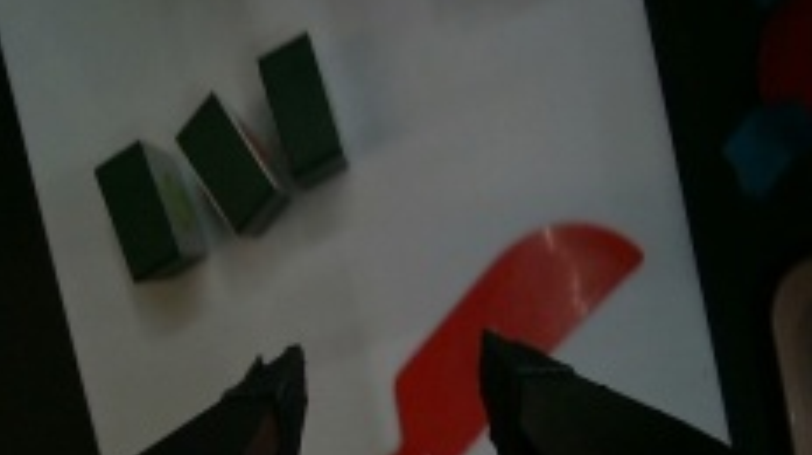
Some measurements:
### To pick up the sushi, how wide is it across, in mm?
Something like 21mm.

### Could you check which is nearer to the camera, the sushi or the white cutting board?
The sushi is in front.

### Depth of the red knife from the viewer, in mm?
That's 236mm.

